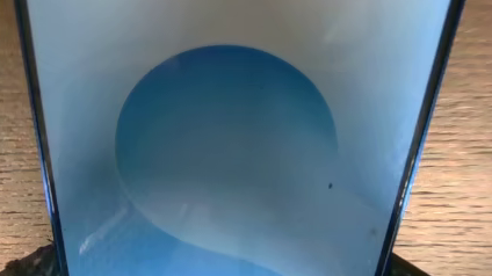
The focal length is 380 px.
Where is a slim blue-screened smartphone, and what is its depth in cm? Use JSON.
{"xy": [238, 45], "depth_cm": 6.8}
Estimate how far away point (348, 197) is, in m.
0.080
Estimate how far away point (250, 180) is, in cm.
7.8
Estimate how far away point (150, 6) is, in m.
0.066
